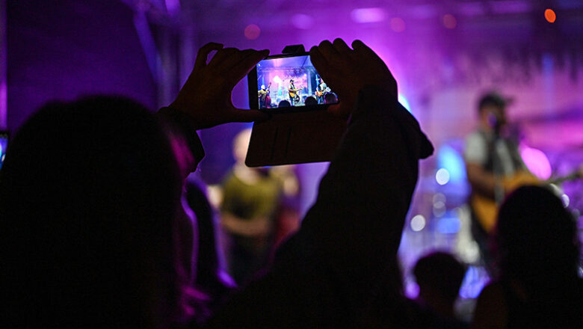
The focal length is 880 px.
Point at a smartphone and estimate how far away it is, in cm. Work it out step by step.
Pixel: (288, 85)
Endpoints: (247, 81), (337, 96)
Size in pixels = sqrt((337 - 247)^2 + (96 - 81)^2) = 91 px
Physical size ≈ 14.0 cm
Depth = focal length * physical size / size in pixels = 880 * 14.0 / 91 = 135.4 cm
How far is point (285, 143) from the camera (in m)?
1.25
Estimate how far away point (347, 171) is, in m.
0.97
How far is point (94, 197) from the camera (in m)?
0.92
